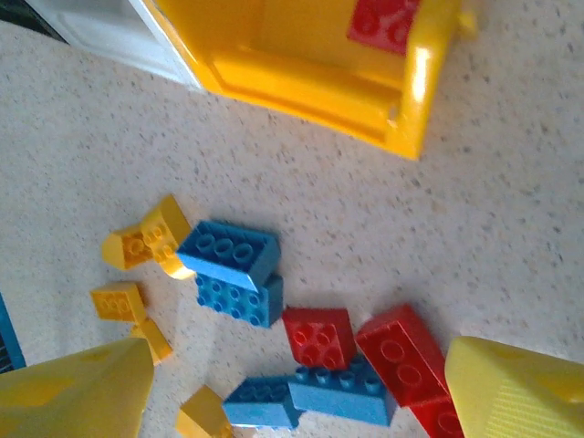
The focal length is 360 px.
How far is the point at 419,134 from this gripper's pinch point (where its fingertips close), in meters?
0.091

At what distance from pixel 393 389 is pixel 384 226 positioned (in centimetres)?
9.1

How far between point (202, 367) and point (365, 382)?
0.180 metres

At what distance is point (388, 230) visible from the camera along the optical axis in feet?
0.651

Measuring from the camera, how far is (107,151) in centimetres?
30.6

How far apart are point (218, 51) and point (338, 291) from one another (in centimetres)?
15.2

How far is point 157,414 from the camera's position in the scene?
1.297 feet

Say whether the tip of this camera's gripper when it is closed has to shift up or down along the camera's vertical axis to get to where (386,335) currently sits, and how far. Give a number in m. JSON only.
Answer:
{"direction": "down", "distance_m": 0.026}

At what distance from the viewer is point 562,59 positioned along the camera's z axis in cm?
14.1

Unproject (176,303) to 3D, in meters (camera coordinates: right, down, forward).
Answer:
(-0.104, 0.072, 0.317)

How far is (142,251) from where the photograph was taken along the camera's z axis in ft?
0.991

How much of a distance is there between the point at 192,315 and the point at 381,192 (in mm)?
204

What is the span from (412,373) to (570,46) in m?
0.165

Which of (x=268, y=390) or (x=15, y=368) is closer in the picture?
(x=268, y=390)

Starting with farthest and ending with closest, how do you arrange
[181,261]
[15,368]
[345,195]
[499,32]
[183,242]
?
[15,368]
[181,261]
[183,242]
[345,195]
[499,32]

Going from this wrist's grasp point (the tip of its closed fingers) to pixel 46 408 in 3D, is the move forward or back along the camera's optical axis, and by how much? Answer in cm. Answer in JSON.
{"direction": "back", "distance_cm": 3.4}

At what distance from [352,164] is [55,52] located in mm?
284

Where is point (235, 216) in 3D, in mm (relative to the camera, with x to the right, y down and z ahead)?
(-41, -4, 253)

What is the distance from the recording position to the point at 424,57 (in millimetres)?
100

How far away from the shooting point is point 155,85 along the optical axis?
0.256 metres

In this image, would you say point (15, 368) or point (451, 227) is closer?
point (451, 227)

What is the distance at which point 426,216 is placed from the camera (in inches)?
7.30

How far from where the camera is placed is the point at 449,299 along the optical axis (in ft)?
0.629

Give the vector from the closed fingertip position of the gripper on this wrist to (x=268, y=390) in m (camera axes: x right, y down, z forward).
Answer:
(-0.020, 0.092, 0.175)

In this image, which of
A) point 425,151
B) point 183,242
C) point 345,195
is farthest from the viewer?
point 183,242

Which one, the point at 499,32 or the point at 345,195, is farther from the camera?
the point at 345,195

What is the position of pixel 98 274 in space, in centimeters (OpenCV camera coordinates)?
(-20.5, 5.4, 37.3)
